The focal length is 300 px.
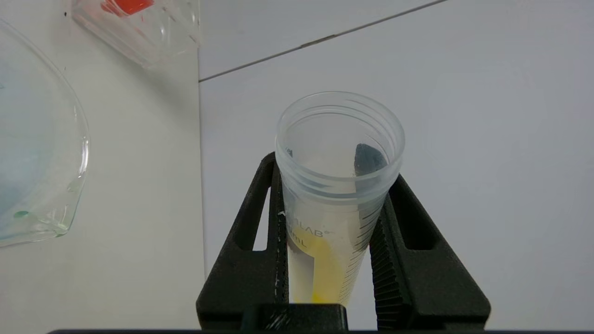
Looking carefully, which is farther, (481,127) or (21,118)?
(481,127)

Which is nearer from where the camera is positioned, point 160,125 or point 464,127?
point 464,127

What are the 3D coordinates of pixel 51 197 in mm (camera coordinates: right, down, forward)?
(-170, 18, 206)

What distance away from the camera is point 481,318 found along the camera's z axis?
0.065 metres

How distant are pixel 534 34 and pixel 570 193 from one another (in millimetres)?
163

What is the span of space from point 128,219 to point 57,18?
17.1 centimetres

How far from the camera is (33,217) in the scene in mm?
192

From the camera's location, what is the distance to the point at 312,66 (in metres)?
0.374

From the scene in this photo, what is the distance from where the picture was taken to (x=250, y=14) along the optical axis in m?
0.429

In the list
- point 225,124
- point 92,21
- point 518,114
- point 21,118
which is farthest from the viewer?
point 225,124

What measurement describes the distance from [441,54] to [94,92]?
1.128 feet

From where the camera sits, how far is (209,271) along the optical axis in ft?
1.137

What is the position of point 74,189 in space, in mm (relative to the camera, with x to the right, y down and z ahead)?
(-167, 14, 222)

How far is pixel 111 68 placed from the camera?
0.930ft

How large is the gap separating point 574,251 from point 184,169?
38.7 cm

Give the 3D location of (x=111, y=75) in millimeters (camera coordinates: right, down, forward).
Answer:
(-176, -90, 282)

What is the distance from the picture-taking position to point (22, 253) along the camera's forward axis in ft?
0.599

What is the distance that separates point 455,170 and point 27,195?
1.124 feet

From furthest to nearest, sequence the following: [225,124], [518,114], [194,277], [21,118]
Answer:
[225,124]
[194,277]
[518,114]
[21,118]

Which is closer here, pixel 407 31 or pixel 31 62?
pixel 31 62

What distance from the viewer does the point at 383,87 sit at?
338 millimetres

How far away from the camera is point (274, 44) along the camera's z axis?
1.314 ft

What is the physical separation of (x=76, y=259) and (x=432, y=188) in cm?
30.3
